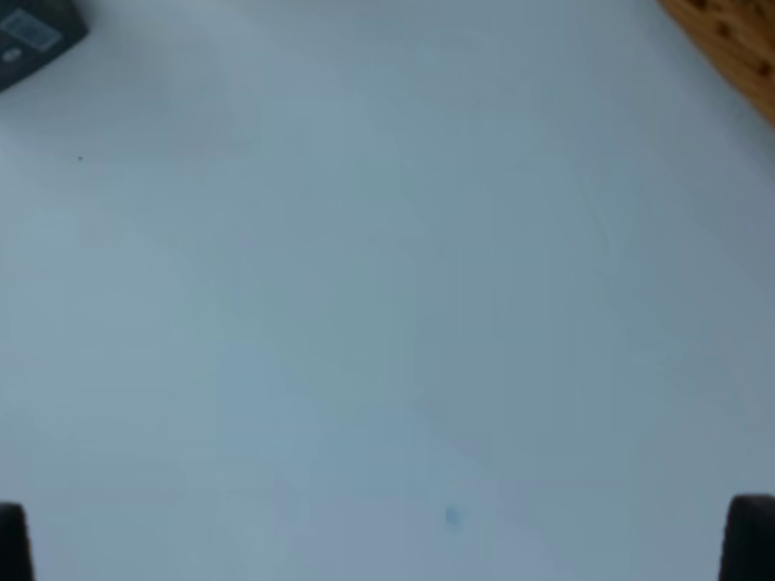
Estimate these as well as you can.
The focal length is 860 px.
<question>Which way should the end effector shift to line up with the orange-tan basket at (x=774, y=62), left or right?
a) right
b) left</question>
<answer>a</answer>
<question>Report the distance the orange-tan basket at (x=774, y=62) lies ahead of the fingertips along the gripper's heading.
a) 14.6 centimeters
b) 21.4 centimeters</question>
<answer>b</answer>
